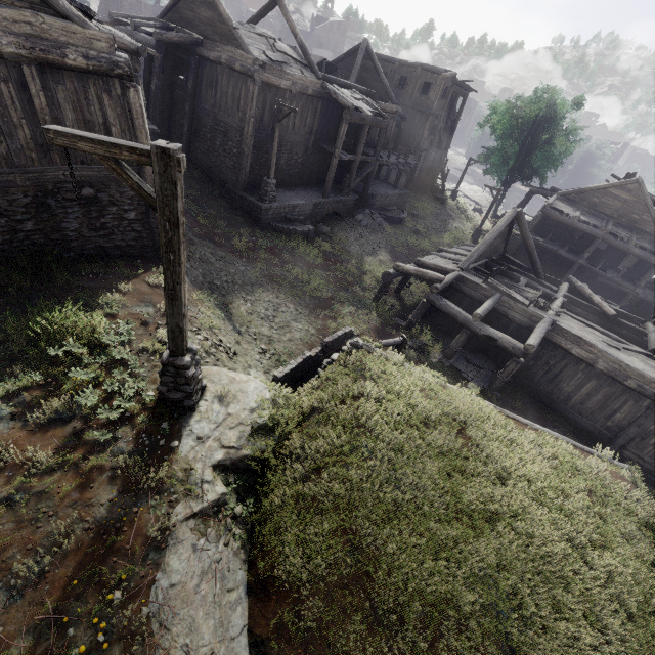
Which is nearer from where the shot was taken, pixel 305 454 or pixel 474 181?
pixel 305 454

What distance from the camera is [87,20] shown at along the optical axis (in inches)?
287

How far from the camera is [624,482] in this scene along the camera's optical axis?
25.8ft

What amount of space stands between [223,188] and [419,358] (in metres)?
14.6

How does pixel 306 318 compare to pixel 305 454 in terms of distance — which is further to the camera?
pixel 306 318

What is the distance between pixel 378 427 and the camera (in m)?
6.58

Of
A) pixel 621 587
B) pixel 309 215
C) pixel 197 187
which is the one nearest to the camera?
pixel 621 587

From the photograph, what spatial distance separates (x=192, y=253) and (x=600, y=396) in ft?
59.1

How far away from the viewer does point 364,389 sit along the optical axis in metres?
7.55

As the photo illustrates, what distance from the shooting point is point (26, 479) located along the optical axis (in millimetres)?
5047

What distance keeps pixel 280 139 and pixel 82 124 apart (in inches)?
501

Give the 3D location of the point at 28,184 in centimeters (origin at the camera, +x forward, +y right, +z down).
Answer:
(795, -727, -347)

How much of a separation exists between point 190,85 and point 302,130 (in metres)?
6.44

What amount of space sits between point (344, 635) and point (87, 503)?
423 cm

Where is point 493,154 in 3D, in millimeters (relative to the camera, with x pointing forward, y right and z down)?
(35875, 18218, -19003)

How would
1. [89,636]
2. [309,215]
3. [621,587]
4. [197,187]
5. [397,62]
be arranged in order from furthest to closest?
[397,62] → [309,215] → [197,187] → [621,587] → [89,636]

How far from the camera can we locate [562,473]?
7.11 m

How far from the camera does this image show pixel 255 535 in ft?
18.5

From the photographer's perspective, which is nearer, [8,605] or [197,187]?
[8,605]

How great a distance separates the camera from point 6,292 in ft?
26.2

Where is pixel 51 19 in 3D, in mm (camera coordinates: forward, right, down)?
(6883, -5797, -6463)

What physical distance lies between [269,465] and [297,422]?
1255mm

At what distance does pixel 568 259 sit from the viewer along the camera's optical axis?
28297mm
